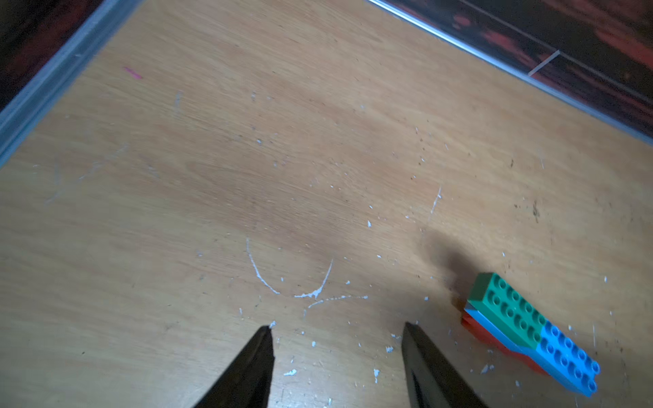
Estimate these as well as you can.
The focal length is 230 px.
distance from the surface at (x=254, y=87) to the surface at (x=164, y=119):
11 cm
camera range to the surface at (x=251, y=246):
25 cm
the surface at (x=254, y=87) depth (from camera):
30 cm
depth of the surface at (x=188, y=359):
21 cm
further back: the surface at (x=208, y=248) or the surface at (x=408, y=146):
The surface at (x=408, y=146)
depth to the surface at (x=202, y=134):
27 cm
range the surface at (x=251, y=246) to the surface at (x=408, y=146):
25 cm
